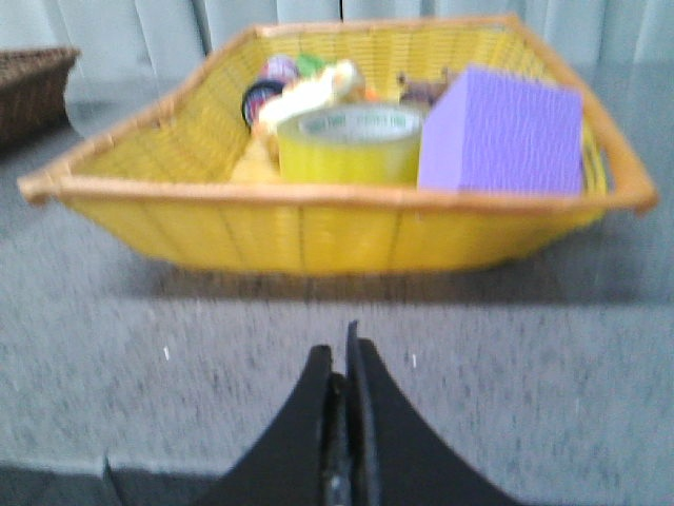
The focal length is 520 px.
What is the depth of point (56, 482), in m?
0.198
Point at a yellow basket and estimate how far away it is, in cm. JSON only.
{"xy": [187, 141], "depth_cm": 39.2}
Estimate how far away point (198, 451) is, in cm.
19.7
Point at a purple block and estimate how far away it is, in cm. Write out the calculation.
Location: (501, 132)
Edge pixels: (425, 126), (580, 133)
Size in the image = sqrt((580 - 425)^2 + (133 - 126)^2) = 155 px
Real size ≈ 7.8 cm
Depth = focal length * real size / size in the image = 520 * 7.8 / 155 = 26.2 cm
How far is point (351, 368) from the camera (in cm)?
10.0
